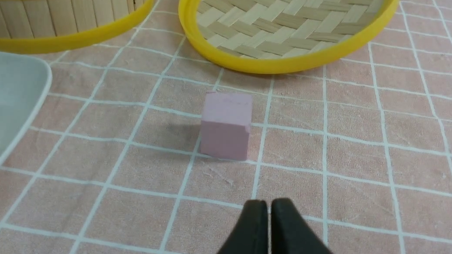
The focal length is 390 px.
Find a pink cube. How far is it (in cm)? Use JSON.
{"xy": [227, 109], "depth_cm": 27.7}
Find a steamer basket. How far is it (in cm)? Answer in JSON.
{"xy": [45, 7], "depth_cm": 34.2}
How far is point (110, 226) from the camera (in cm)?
24.3
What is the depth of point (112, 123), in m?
0.307
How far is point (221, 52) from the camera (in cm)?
37.0
